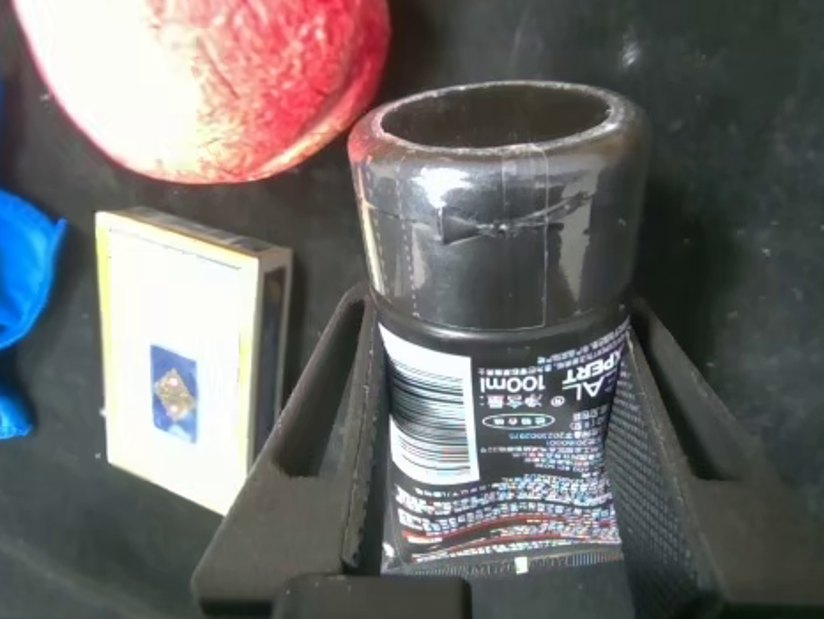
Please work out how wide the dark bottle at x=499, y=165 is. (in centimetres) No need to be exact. 5 centimetres
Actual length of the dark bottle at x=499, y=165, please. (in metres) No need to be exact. 0.11 metres
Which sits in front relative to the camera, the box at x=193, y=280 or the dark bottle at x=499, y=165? the dark bottle
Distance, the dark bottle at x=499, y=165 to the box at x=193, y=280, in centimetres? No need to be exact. 12 centimetres
